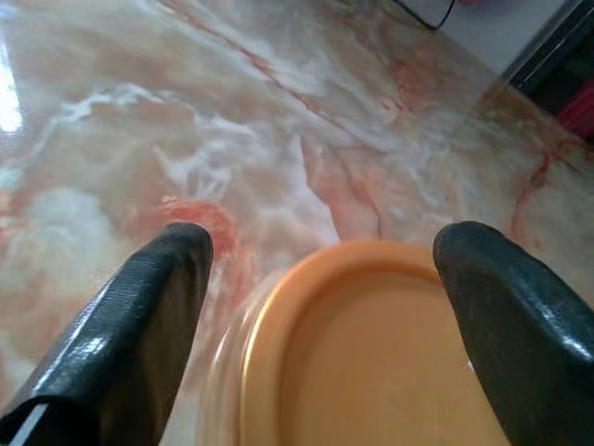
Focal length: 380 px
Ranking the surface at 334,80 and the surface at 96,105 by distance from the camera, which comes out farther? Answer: surface at 334,80
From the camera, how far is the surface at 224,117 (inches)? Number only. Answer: 9.4
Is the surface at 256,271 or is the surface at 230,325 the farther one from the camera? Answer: surface at 256,271
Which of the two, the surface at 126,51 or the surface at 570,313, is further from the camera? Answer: surface at 126,51
